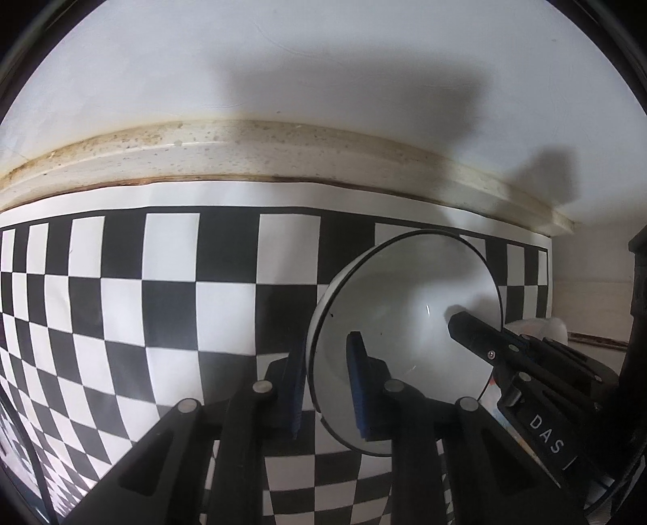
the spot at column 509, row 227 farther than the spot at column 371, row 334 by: 8.3 cm
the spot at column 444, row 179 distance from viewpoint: 18.1 cm
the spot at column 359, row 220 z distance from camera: 19.3 cm
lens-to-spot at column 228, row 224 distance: 16.9 cm
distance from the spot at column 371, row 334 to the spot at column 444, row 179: 14.1 cm
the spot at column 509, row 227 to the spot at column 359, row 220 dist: 20.4 cm
